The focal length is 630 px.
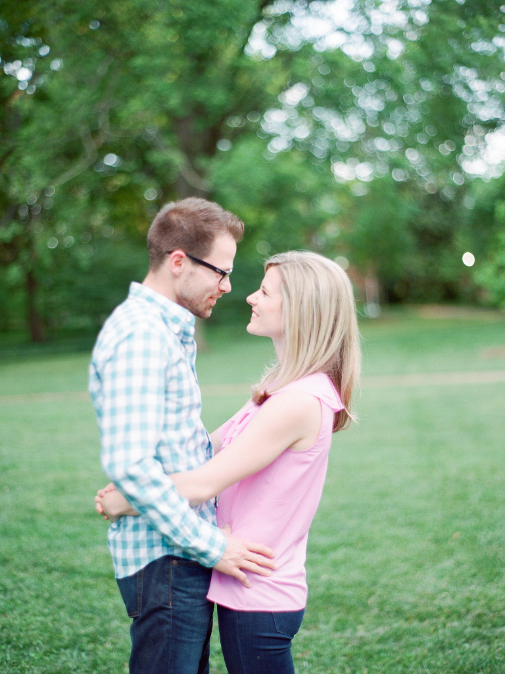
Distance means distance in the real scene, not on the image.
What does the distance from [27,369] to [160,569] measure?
18628 millimetres

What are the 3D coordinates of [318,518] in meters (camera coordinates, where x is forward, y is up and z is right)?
(5.64, -1.63, 0.59)

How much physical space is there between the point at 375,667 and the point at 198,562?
192 centimetres

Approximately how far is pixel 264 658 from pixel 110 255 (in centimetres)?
2511

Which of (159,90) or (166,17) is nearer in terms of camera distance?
(166,17)

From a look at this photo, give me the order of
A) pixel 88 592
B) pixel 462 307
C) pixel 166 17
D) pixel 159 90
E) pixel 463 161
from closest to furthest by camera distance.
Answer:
pixel 88 592, pixel 166 17, pixel 463 161, pixel 159 90, pixel 462 307

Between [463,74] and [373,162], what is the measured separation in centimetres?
1247

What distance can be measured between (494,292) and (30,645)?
1667cm

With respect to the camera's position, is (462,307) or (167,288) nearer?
(167,288)

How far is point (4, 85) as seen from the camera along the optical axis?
846 cm

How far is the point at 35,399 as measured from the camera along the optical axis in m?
12.8

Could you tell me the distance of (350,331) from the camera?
6.42 feet

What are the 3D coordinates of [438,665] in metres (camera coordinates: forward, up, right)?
(3.18, -1.66, 0.94)

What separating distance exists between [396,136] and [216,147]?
23.4 ft

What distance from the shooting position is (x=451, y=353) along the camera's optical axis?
19.0m

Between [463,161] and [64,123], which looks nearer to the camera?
[463,161]

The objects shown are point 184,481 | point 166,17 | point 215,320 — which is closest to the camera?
point 184,481

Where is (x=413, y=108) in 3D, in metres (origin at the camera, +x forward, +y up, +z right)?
(13.34, 4.84, 3.40)

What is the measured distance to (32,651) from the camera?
10.8ft

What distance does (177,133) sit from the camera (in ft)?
66.5

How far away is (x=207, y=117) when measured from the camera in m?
19.4

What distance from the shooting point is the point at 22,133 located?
13.1 m

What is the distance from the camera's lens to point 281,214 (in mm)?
22281
